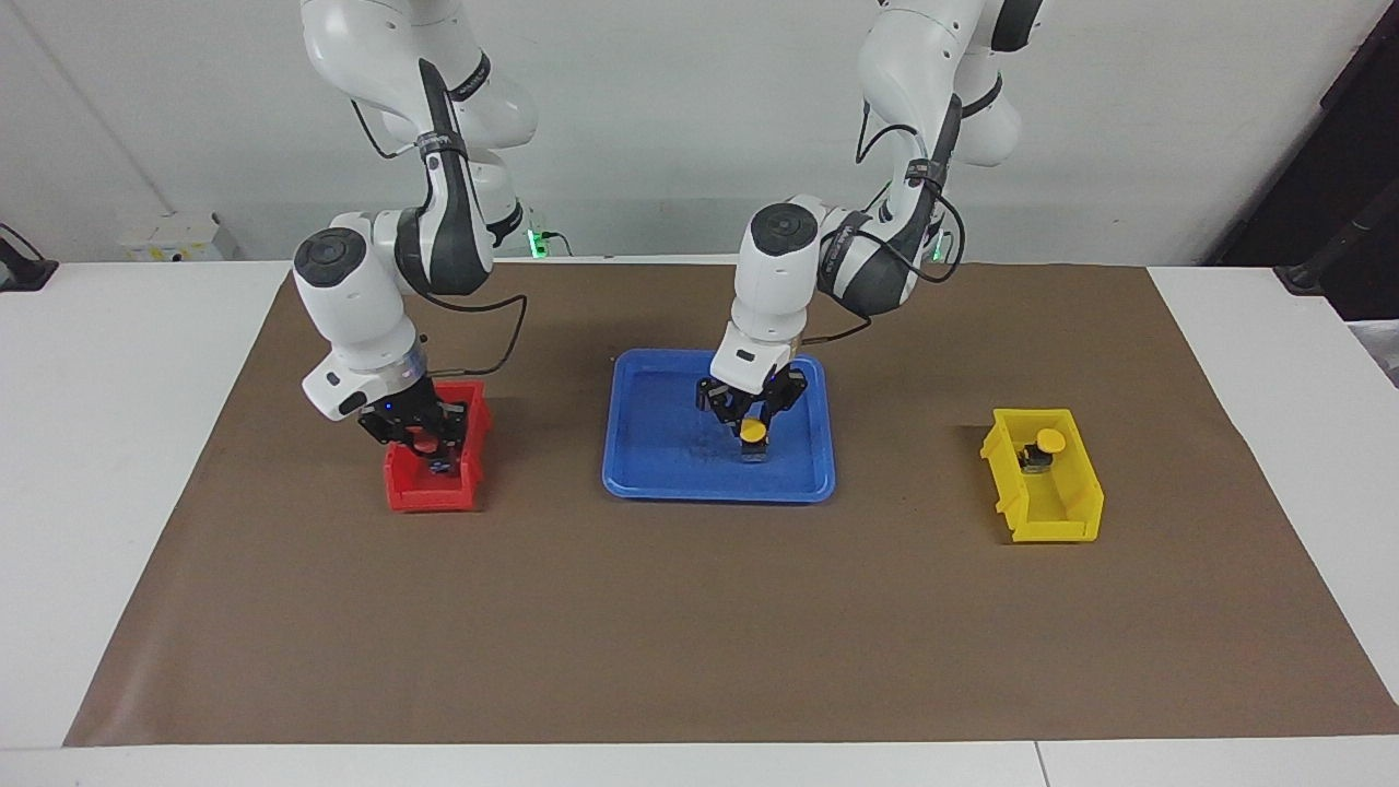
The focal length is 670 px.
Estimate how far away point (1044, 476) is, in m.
0.988
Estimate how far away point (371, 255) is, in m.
0.663
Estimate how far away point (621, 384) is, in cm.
105.9
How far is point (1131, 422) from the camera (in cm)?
105.6
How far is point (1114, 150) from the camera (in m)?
1.815
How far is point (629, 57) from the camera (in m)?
1.556
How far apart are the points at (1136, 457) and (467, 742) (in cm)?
101.4
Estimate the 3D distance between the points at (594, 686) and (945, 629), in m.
0.452
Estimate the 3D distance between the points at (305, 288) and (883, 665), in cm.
77.7
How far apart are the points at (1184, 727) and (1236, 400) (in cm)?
56.7
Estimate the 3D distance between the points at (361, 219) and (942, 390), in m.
0.856
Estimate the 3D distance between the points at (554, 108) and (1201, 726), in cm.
169.3
